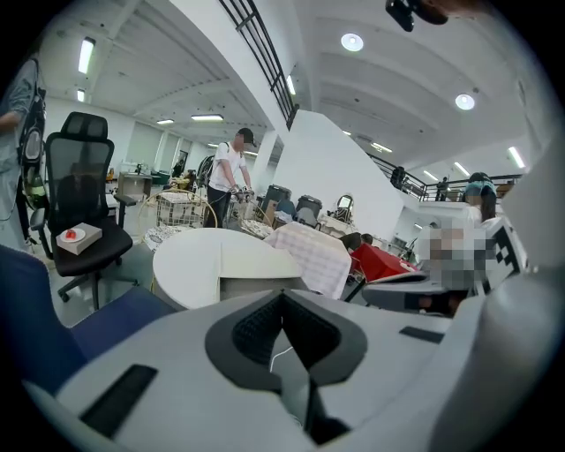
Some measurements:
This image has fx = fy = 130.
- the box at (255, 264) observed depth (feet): 1
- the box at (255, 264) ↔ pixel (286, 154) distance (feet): 13
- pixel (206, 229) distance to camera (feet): 2
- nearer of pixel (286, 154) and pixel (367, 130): pixel (286, 154)
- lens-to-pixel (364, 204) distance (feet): 11
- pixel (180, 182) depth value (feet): 9
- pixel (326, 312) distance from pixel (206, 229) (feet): 2
